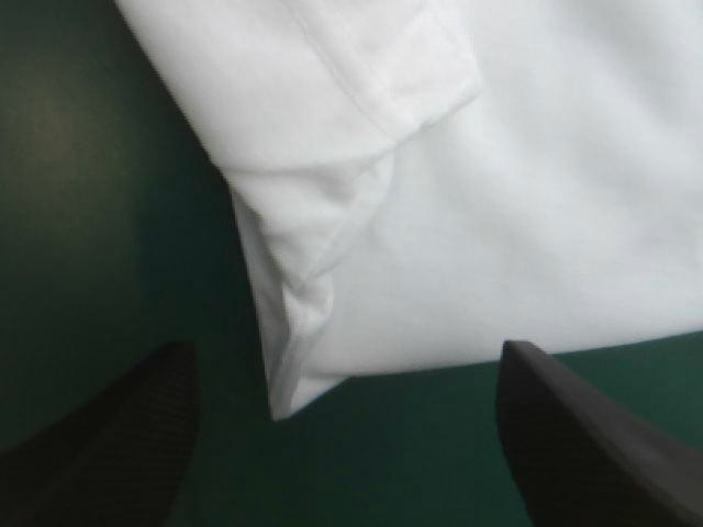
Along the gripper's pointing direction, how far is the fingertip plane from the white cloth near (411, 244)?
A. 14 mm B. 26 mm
B
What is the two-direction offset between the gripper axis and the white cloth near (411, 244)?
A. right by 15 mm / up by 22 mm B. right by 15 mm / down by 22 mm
A
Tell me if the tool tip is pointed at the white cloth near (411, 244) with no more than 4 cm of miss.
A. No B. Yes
B
